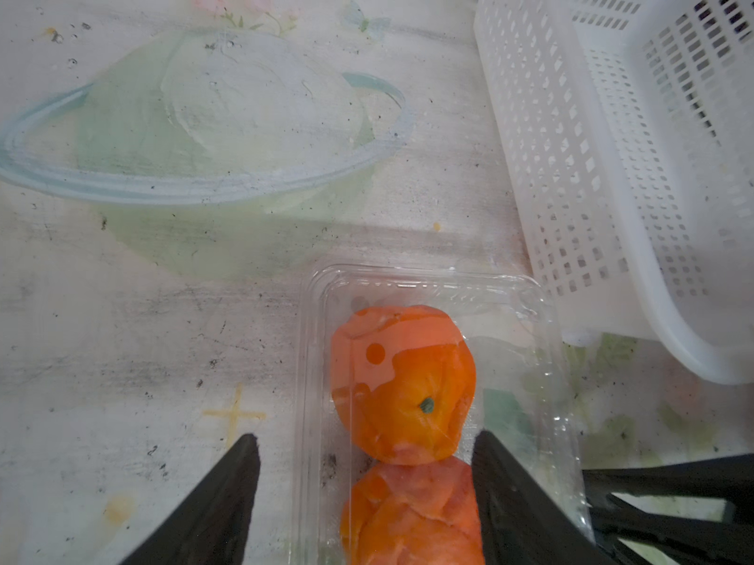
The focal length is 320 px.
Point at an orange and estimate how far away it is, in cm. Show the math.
Position in the image: (403, 377)
Endpoints: (331, 387), (475, 383)
Apparent size = √((475 − 331)² + (387 − 383)²) = 144 px
Physical size ≈ 7.1 cm
Depth = focal length × physical size ÷ apparent size = 320 × 7.1 ÷ 144 = 15.8 cm
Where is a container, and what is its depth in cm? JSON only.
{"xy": [500, 312], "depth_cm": 22.8}
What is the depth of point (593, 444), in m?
0.22
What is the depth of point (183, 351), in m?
0.18
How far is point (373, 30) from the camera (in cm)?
27.8
